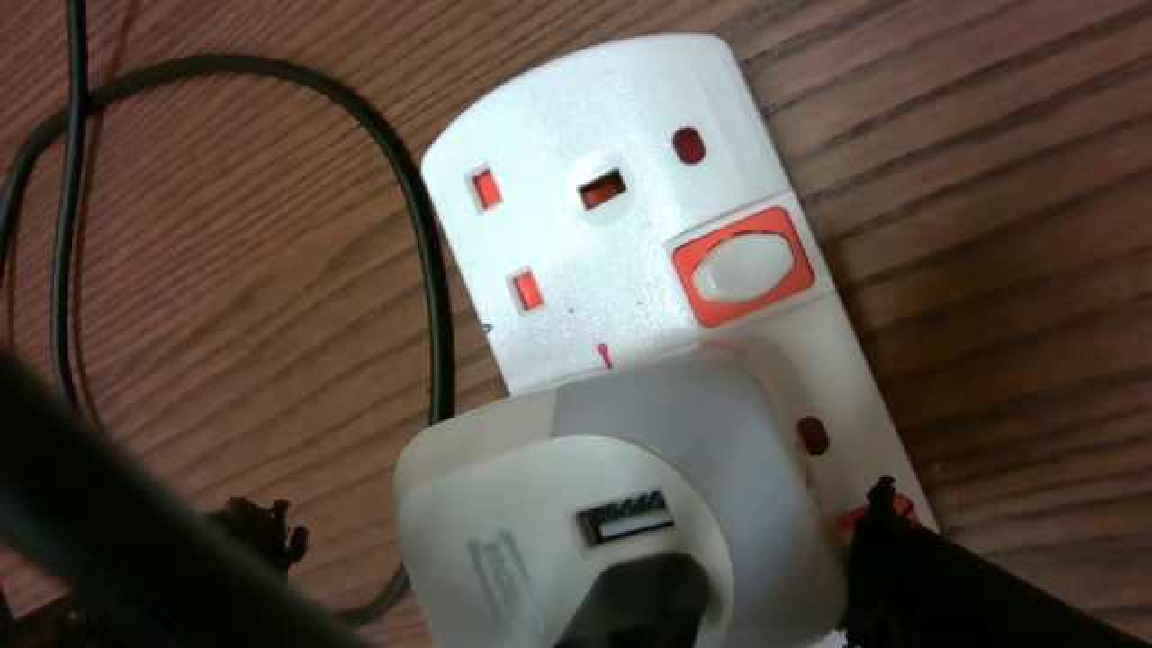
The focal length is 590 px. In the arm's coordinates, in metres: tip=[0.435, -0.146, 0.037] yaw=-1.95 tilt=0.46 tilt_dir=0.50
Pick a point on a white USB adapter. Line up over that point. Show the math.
White USB adapter: at (612, 504)
Where the gripper would land: (569, 535)
Error right in the picture ≈ 0.011 m
Error up in the picture ≈ 0.013 m
Picture right, in the arm's axes = (cos(yaw), sin(yaw)) = (cos(-1.95), sin(-1.95)) = (-0.370, -0.929)
Picture up, in the arm's axes = (-sin(yaw), cos(yaw)) = (0.929, -0.370)
Move = error right × picture right + error up × picture up = 0.011 × (-0.370, -0.929) + 0.013 × (0.929, -0.370) = (0.008, -0.015) m
Target = tip + move = (0.435, -0.146) + (0.008, -0.015) = (0.443, -0.161) m
Distance to move = √(0.008² + (-0.015)²) = 0.017 m
Lined up before moving (within 0.02 m)? 0.017 < 0.02, so yes
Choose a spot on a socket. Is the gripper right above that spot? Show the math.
Socket: at (594, 215)
Where the gripper would land: (569, 535)
Error right in the picture ≈ -0.004 m
Error up in the picture ≈ 0.052 m
Picture right, in the arm's axes = (cos(yaw), sin(yaw)) = (cos(-1.95), sin(-1.95)) = (-0.370, -0.929)
Picture up, in the arm's axes = (-sin(yaw), cos(yaw)) = (0.929, -0.370)
Move = error right × picture right + error up × picture up = -0.004 × (-0.370, -0.929) + 0.052 × (0.929, -0.370) = (0.050, -0.016) m
Target = tip + move = (0.435, -0.146) + (0.050, -0.016) = (0.485, -0.162) m
Distance to move = √(0.050² + (-0.016)²) = 0.052 m
Lined up (within 0.02 m)? 0.052 ≥ 0.02, so no
